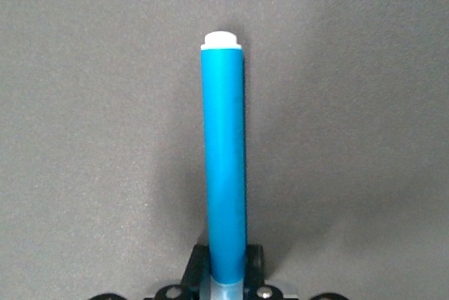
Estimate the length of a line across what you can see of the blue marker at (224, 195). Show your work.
Actual size ~ 1.5 cm
Endpoints: (207, 196), (244, 195)
Size in pixels = sqrt((244 - 207)**2 + (196 - 195)**2) = 37 px
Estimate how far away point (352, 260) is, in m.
0.156
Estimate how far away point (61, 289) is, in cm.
15.9
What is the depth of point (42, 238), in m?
0.155
